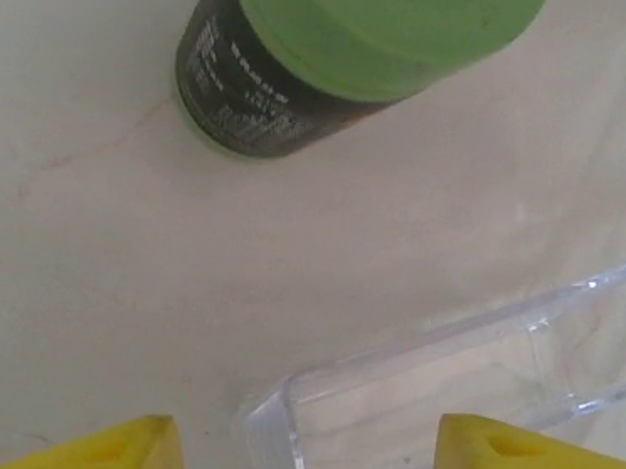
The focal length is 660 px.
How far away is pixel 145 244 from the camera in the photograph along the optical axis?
0.18 meters

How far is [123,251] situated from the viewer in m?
0.18

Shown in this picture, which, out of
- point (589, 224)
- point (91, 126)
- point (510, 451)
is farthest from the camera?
point (589, 224)

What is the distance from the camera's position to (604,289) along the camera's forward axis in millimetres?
237

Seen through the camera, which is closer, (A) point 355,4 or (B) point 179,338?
(A) point 355,4

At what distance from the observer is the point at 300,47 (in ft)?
0.34

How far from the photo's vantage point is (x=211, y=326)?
19.0 cm

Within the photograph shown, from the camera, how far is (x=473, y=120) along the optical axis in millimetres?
221

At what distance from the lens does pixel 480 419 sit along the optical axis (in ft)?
0.29

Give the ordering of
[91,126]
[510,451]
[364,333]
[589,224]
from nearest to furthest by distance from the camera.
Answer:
1. [510,451]
2. [91,126]
3. [364,333]
4. [589,224]

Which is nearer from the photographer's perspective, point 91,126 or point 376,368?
point 91,126

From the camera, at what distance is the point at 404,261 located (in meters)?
0.21

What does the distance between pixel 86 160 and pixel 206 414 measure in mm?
79

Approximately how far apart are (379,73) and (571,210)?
6.03 inches

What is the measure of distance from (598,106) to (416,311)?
10.3 cm

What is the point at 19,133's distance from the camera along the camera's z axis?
17.4cm

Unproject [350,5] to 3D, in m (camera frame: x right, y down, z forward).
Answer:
(0.005, -0.033, 0.093)

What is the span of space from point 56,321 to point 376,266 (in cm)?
9.5

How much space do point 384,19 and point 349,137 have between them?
112 millimetres

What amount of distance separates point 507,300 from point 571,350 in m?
0.03

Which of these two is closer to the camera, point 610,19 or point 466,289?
point 466,289

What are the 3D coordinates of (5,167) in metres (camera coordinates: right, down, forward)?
(-0.082, -0.018, 0.173)

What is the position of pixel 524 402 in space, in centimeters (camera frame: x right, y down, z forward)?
(7.0, 5.6, 22.4)
